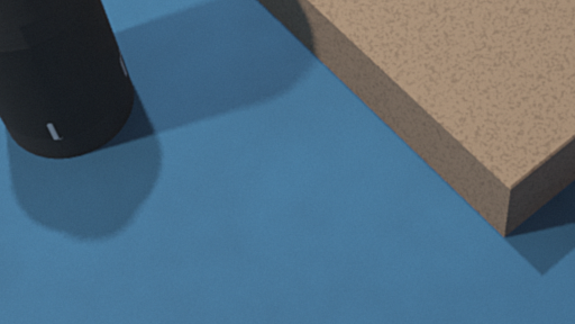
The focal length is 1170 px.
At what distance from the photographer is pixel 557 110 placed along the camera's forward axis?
418mm

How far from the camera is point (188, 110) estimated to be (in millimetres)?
480

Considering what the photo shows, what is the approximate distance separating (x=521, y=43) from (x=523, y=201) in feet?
0.20

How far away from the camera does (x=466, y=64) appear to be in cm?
43.2

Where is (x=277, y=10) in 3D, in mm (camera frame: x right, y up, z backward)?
(-4, 63, -492)

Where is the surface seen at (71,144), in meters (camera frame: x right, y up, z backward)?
(-0.085, 0.007, -0.466)

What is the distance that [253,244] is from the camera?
0.45 m

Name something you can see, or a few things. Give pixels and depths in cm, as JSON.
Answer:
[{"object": "bottle", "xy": [26, 12], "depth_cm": 39.9}]

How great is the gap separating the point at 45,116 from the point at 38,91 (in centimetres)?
1.6

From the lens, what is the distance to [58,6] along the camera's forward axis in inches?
15.92

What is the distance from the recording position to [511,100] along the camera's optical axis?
0.42 metres

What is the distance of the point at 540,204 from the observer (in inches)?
17.24

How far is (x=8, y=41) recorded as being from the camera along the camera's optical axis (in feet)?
1.33
